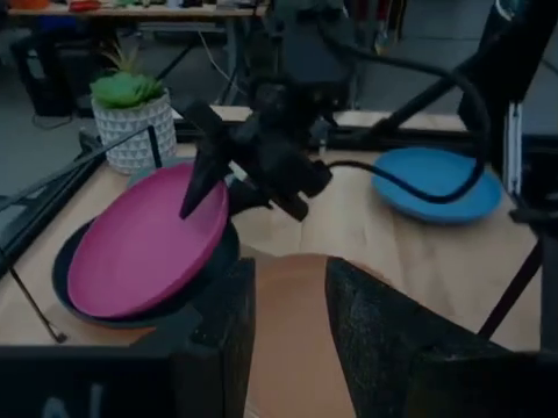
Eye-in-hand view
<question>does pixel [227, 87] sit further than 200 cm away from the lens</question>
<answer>yes</answer>
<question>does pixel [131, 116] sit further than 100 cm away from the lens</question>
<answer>no</answer>
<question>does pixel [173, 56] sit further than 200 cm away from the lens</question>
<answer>yes</answer>
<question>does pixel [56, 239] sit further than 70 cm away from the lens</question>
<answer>no</answer>
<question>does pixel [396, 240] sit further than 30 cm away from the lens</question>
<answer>yes</answer>
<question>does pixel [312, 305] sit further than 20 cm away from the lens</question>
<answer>yes</answer>
